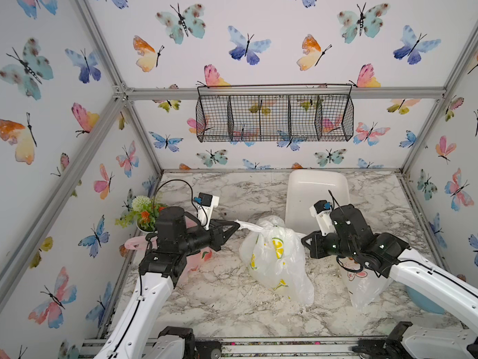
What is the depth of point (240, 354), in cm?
76.6
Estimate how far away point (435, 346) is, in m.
0.553
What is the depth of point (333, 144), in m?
1.165
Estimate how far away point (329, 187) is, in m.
1.172
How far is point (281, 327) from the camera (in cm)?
80.6
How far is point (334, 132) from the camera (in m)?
1.124
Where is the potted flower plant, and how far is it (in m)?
(144, 214), 0.838 m
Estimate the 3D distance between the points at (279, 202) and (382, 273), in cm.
61.3
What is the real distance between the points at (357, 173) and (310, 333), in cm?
74.3
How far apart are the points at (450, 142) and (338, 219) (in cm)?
69.3
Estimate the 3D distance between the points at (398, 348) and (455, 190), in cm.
60.4
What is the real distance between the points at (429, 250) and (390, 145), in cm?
47.3
